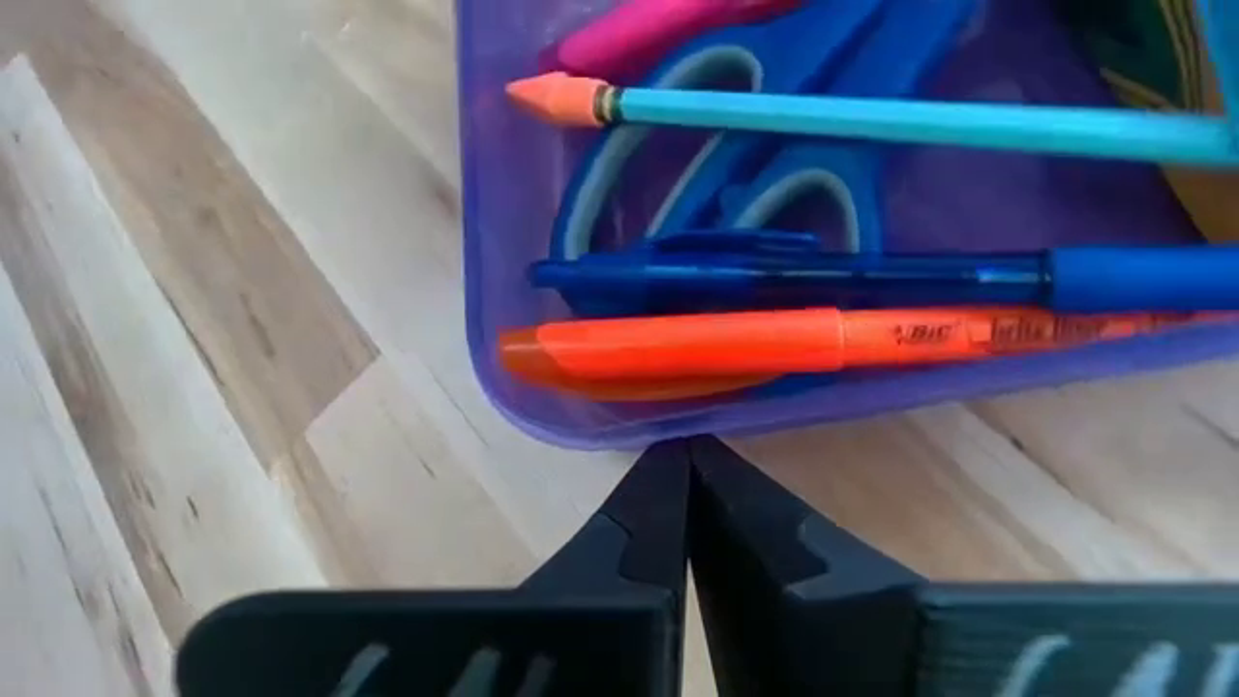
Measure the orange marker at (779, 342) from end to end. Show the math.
True span ≈ 11.8 cm
Edges: (500, 357), (1184, 322)
Apparent span = √((1184 − 500)² + (357 − 322)²) = 685 px
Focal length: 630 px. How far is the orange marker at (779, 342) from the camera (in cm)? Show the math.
Depth = focal length × true span / apparent span = 630 × 11.8 / 685 = 10.9 cm
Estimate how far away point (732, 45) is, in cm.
13.1
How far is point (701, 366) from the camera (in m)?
0.109
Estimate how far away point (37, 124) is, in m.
0.239
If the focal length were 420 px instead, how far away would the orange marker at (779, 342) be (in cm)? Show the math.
Depth = focal length × true span / apparent span = 420 × 11.8 / 685 = 7.2 cm
